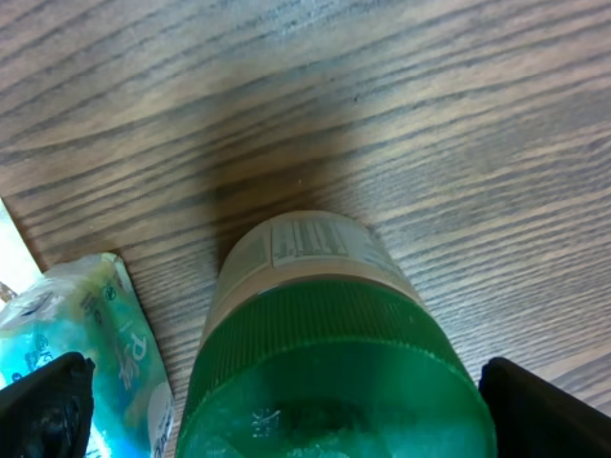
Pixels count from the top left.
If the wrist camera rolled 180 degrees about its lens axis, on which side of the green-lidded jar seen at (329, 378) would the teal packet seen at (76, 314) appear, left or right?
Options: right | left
right
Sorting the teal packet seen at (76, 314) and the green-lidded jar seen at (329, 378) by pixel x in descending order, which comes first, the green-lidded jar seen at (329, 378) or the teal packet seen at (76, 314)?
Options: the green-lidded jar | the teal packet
the green-lidded jar
